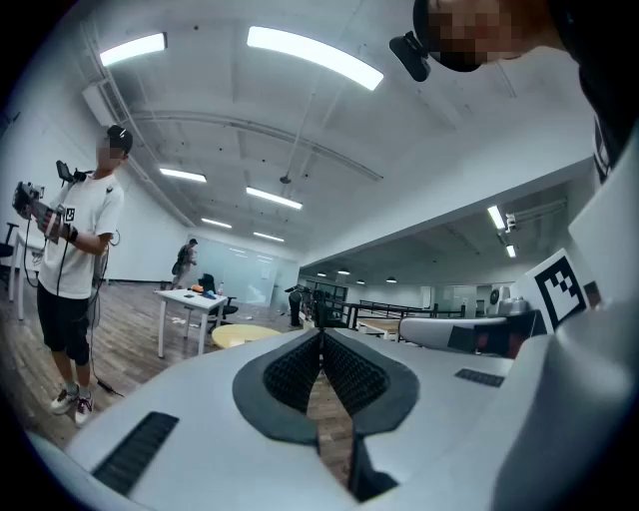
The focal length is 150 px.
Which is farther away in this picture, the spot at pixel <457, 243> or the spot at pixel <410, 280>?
In this photo, of the spot at pixel <457, 243> and the spot at pixel <410, 280>, the more distant one is the spot at pixel <410, 280>.
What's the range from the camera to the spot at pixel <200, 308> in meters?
The distance from the camera to the spot at pixel <200, 308> comes out to 1.3 meters.
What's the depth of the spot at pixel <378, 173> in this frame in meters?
Seen from the camera, the spot at pixel <378, 173> lies at a depth of 2.7 meters.
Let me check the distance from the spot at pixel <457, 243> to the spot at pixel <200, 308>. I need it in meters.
Measured in 3D, the distance from the spot at pixel <457, 243> to the spot at pixel <200, 308> is 7.0 meters.
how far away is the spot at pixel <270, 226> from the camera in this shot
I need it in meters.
From where the picture was taken, the spot at pixel <270, 226> is about 6.9 meters away.
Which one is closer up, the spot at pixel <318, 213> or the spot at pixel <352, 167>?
Of the spot at pixel <352, 167> and the spot at pixel <318, 213>, the one nearer the lens is the spot at pixel <352, 167>.
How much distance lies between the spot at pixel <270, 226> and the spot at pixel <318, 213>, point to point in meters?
The actual distance between the spot at pixel <270, 226> and the spot at pixel <318, 213> is close to 2.9 meters.
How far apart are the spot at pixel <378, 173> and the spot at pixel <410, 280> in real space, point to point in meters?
The 3D distance between the spot at pixel <378, 173> and the spot at pixel <410, 280> comes to 5.9 meters.
